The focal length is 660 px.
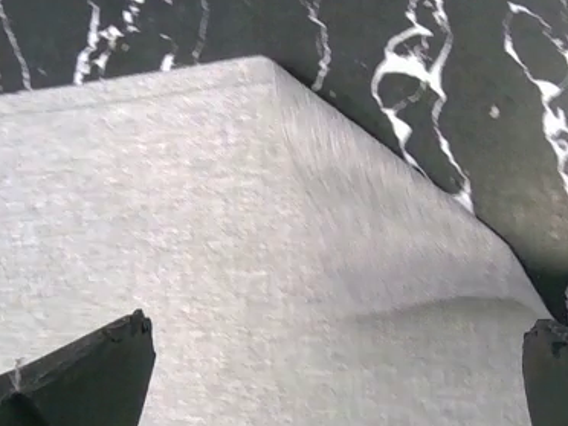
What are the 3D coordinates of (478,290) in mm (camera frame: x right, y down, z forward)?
(66, 26, 216)

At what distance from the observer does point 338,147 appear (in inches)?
9.49

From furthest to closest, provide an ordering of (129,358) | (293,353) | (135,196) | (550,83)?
(135,196), (293,353), (550,83), (129,358)

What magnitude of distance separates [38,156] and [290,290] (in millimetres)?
140

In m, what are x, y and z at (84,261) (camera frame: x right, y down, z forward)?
(-0.086, 0.022, 0.303)

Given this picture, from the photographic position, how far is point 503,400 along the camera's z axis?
21.2 cm

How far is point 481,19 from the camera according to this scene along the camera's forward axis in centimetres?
21.5

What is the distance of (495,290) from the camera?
0.698 ft

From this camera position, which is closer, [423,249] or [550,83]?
[550,83]

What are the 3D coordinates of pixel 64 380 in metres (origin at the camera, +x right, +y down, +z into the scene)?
(-0.035, 0.027, 0.109)

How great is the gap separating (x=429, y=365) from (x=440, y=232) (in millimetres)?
47

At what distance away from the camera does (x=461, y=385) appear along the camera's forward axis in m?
0.22

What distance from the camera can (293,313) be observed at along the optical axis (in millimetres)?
251

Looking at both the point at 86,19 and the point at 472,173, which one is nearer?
the point at 472,173

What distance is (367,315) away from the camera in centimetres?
23.6

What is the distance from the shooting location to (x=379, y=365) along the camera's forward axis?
234 mm

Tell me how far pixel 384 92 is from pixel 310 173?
4.0cm

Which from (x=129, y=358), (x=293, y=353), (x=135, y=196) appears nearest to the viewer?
(x=129, y=358)

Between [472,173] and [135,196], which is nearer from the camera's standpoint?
[472,173]

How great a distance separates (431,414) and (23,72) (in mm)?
235

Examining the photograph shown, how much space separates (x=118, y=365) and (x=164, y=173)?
15.6cm

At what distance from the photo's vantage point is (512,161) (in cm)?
21.0

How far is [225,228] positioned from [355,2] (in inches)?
3.86
